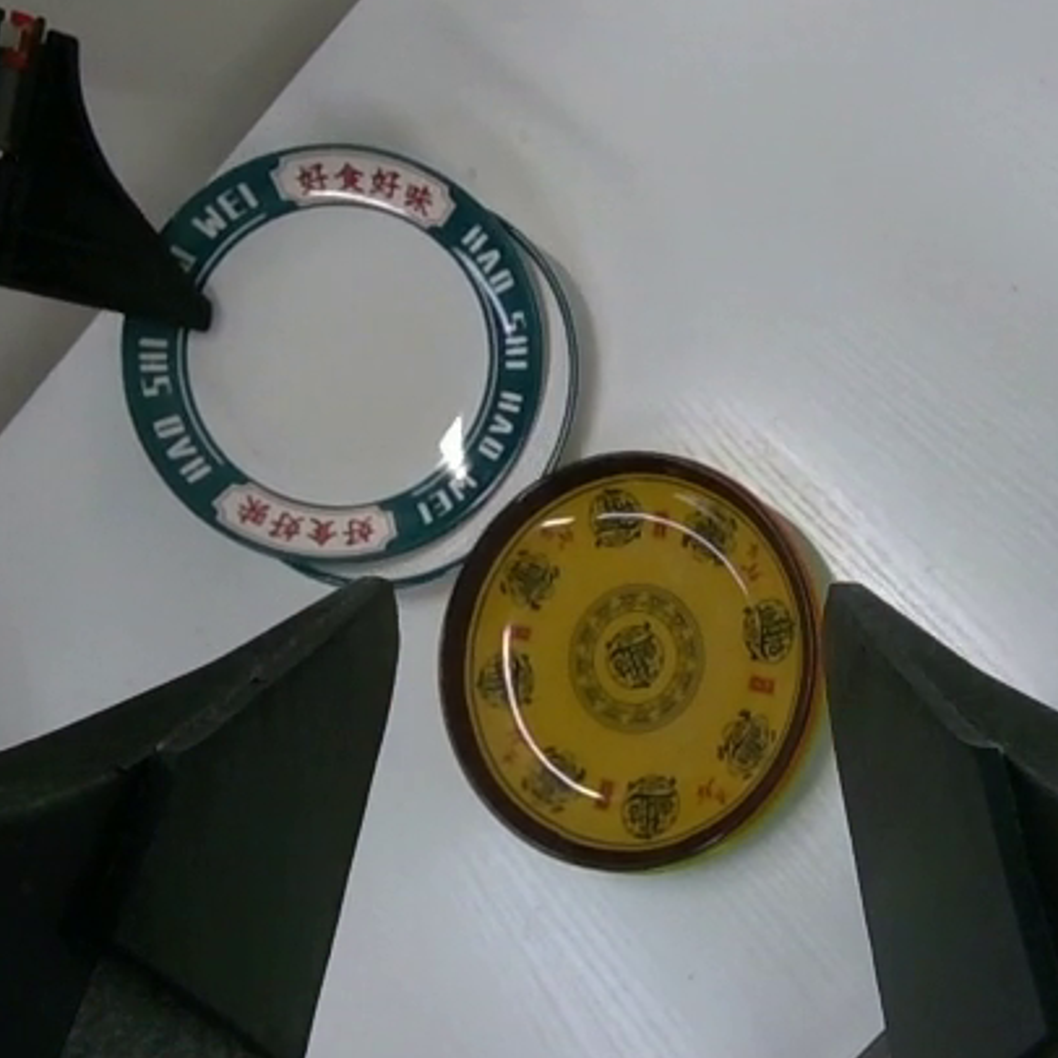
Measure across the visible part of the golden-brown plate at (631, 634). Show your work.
Actual size ≈ 14.9 cm
Opposite edges: (629, 454), (629, 869)
Size in pixels = 869 − 454 = 415 px
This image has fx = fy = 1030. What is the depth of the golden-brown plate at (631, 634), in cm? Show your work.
Depth = focal length × actual size / size in pixels = 1030 × 14.9 / 415 = 37.0 cm
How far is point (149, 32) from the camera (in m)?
0.54
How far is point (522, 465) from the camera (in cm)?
43.4
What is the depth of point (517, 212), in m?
0.48
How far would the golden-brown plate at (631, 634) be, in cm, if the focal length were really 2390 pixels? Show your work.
Depth = focal length × actual size / size in pixels = 2390 × 14.9 / 415 = 85.8 cm
